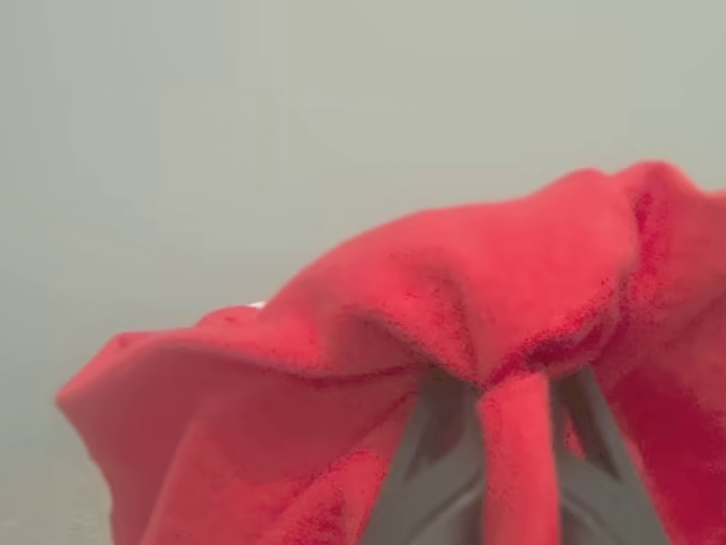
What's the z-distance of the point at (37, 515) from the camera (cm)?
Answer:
Approximately 43.3 centimetres.
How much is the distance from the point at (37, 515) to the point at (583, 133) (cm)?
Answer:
Approximately 45.5 centimetres.
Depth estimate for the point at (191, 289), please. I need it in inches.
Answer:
Approximately 27.9 inches.
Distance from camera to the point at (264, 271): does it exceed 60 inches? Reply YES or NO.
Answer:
NO.
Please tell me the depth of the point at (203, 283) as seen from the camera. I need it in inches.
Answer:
Approximately 27.8 inches.
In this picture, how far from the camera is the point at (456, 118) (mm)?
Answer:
Approximately 643 millimetres.
